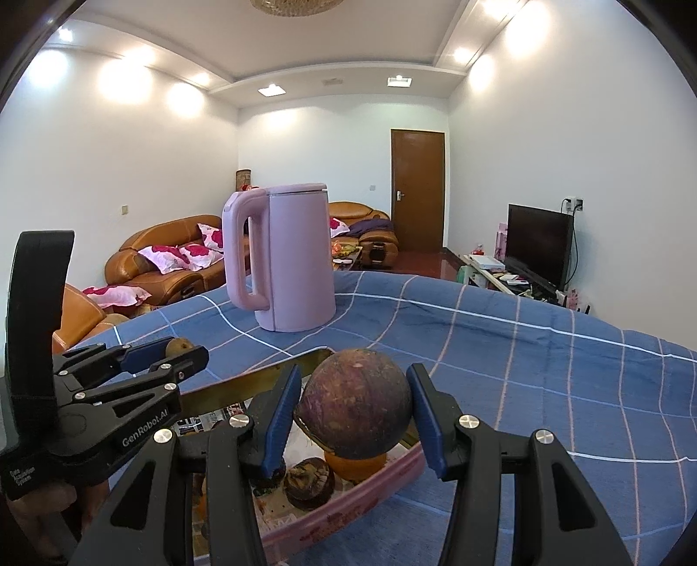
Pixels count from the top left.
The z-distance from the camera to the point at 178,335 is 13.5 inches.
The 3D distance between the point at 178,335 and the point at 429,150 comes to 171.8 inches.
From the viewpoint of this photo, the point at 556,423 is 7.4 inches away.
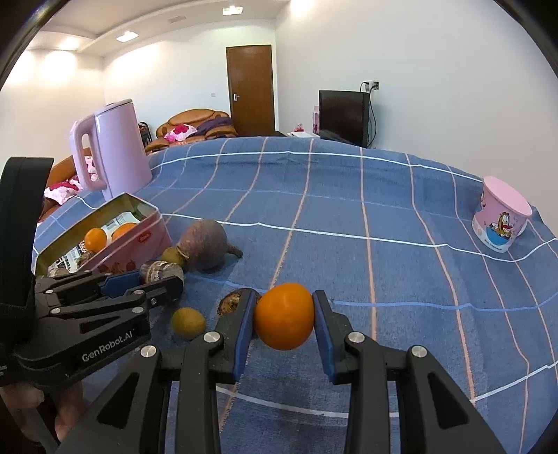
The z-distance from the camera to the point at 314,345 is 5.5 inches.
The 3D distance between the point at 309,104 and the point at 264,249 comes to 109.2 inches.
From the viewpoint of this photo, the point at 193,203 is 12.4 inches away.
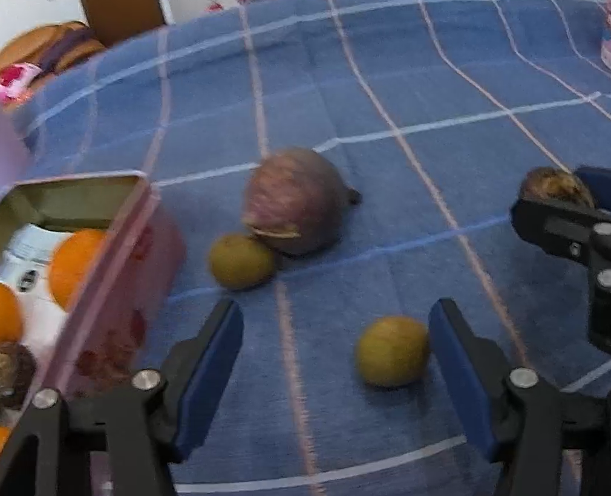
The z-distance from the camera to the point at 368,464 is 4.3 inches.
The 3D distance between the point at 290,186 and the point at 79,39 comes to 139.2 inches.
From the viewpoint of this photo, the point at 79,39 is 96.2 inches away.
